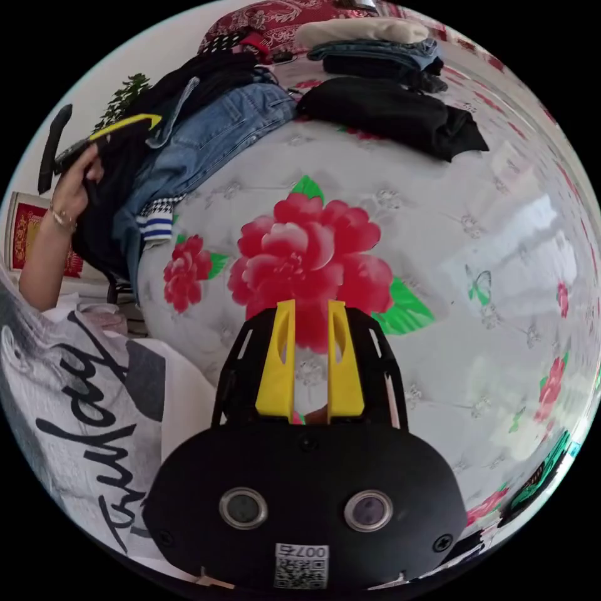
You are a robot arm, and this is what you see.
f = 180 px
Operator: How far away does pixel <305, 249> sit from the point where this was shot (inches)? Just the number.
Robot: 6.5
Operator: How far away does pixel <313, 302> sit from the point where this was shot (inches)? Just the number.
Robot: 6.3
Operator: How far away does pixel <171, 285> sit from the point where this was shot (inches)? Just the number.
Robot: 8.7
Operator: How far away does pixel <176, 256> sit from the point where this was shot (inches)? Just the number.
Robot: 8.8
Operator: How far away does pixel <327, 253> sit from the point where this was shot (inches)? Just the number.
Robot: 6.2
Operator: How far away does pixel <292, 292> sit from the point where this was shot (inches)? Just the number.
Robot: 6.5
